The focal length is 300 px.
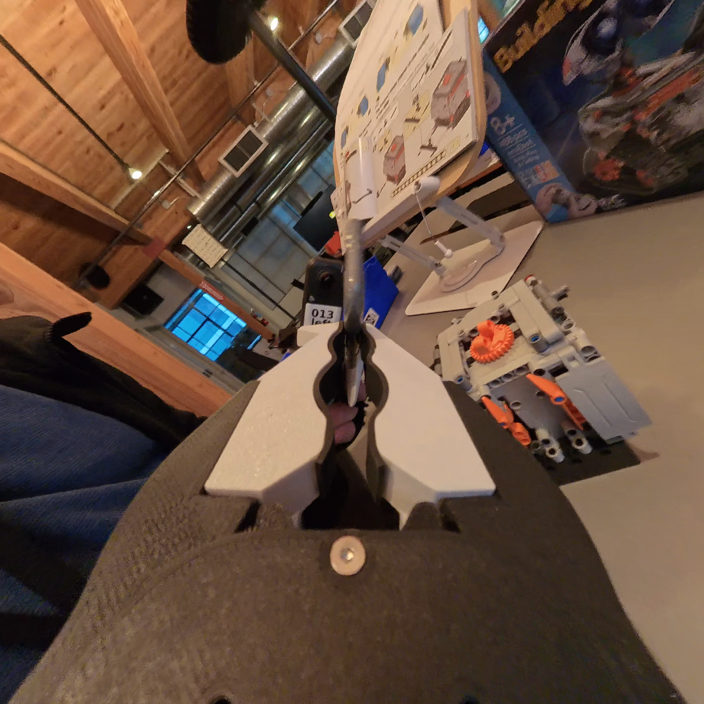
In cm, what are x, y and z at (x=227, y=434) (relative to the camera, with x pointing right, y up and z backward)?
(-3.2, -2.1, -7.5)

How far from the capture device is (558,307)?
168mm

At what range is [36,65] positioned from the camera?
2.189m

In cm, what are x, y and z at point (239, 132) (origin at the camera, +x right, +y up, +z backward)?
(-180.7, 354.7, -476.6)

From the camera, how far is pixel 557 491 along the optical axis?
2.51 inches

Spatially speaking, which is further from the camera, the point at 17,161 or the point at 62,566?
the point at 17,161

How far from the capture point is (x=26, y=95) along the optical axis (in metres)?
2.267

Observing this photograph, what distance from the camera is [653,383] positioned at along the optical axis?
202 millimetres

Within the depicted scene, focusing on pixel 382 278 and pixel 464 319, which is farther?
pixel 382 278

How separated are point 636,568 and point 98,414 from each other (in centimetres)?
41.9

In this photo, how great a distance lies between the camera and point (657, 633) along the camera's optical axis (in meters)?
0.138

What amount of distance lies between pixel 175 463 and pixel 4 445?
25.3cm

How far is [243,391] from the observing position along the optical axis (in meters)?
0.089

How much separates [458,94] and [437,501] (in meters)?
0.392

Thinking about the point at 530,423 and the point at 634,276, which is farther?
the point at 634,276

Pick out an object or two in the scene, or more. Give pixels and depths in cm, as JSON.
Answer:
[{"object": "orange gear", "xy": [489, 344], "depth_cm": 19.0}, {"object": "grey-and-orange model", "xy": [533, 365], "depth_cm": 16.6}, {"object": "pale grey table", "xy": [628, 304], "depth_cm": 25.3}]

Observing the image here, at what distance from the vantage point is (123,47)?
2.176m

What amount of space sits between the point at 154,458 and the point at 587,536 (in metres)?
0.354
